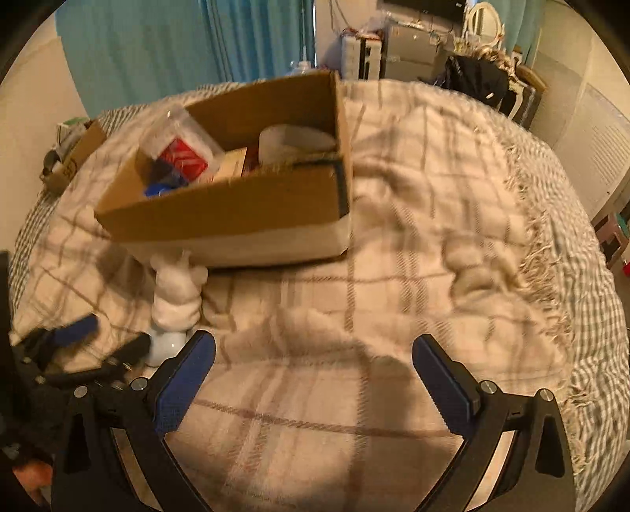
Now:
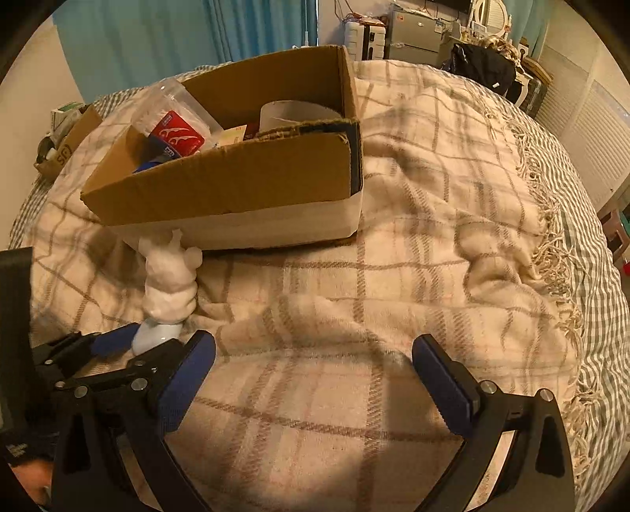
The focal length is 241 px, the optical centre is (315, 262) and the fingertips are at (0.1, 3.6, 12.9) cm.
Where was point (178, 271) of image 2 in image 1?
[185, 285]
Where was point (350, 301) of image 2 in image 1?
[341, 312]
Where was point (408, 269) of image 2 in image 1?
[394, 282]
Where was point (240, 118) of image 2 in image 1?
[240, 140]
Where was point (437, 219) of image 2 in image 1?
[423, 235]
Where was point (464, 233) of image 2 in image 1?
[449, 247]
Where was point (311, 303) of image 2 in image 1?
[305, 314]
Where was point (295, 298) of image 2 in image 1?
[291, 310]
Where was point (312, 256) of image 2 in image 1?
[307, 272]
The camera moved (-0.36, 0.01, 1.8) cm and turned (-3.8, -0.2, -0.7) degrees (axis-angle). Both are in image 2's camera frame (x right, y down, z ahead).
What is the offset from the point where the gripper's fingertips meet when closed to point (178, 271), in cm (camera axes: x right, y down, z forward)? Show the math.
Same point in image 1: (185, 285)
Lens distortion: too large to triangulate
Estimated depth ≈ 15.4 cm
Right of the camera ≈ -9.9 cm
Down from the camera ≈ 0.6 cm
From the fingertips = (right, down, depth) - fingertips = (-9.9, 0.6, 15.4) - (0.1, 3.6, 12.9) = (-10.0, -3.0, 2.5) cm
Is that point where the fingertips would close? no
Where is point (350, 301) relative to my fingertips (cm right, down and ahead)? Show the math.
Same point in image 1: (341, 312)
Lens distortion: small
Corrected for the turn = (341, 312) rotated by (3.8, 0.2, 0.7) degrees = (341, 296)
Shift in x = 341 - 350 = -9 px, too small to triangulate
Estimated depth ≈ 14.5 cm
Right of the camera = (x - centre x) · depth / focal length = (350 - 315) · 14.5 / 241 = 2.1 cm
Down from the camera = (y - centre y) · depth / focal length = (301 - 262) · 14.5 / 241 = 2.3 cm
From the fingertips = (right, down, depth) - fingertips = (2.1, 2.3, 14.5) - (0.1, 3.6, 12.9) = (2.0, -1.3, 1.6) cm
Is that point where the fingertips would close? no
